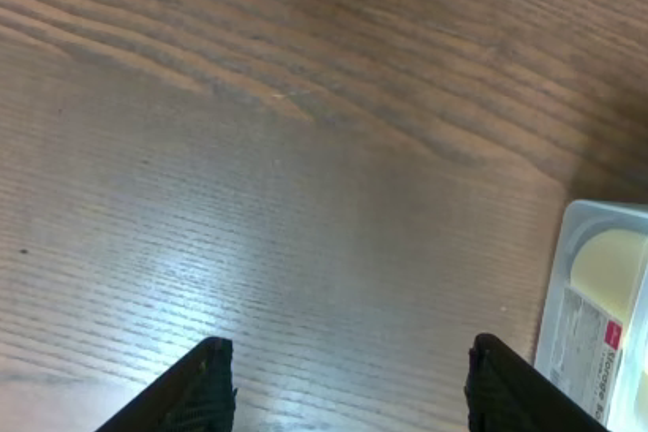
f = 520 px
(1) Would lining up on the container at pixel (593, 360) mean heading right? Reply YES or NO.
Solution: YES
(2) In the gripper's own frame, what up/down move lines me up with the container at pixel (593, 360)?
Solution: down 127 mm
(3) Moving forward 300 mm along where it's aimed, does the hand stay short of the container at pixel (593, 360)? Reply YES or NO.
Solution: NO
